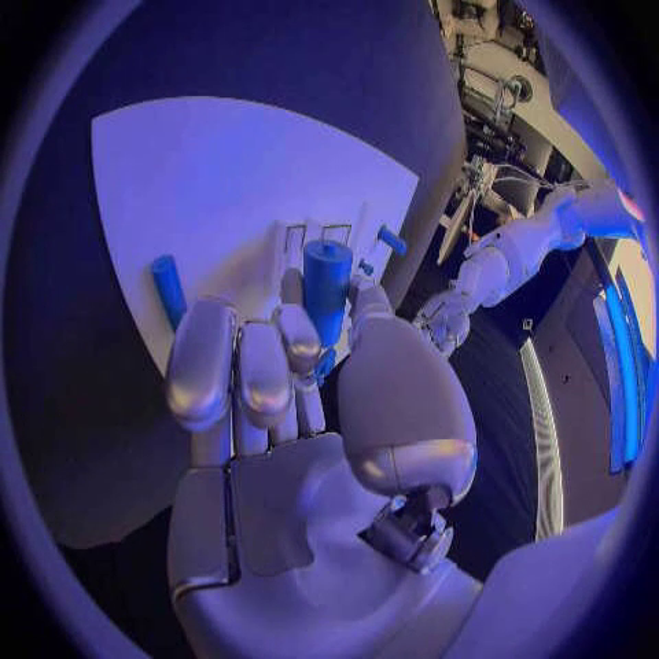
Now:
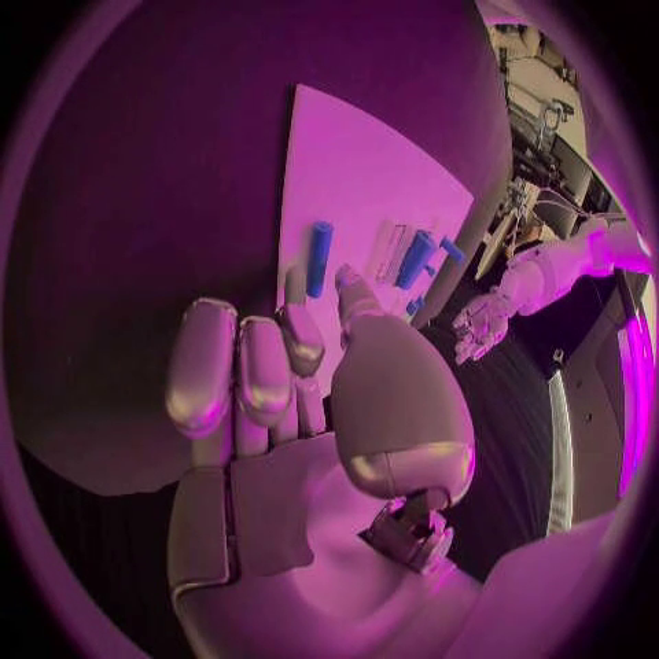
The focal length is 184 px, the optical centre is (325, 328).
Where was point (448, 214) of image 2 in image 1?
[384, 200]
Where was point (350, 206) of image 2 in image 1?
[209, 223]
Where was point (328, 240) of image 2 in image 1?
[169, 283]
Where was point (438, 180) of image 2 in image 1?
[359, 158]
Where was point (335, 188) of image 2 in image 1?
[177, 209]
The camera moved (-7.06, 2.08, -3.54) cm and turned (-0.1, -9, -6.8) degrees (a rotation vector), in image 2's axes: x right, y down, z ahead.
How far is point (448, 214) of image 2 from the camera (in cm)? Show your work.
Match in image 1: (384, 200)
Lens distortion: too large to triangulate
Estimated depth ≈ 24.1 cm
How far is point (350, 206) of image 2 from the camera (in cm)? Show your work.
Match in image 1: (209, 223)
Lens distortion: too large to triangulate
Estimated depth ≈ 13.8 cm
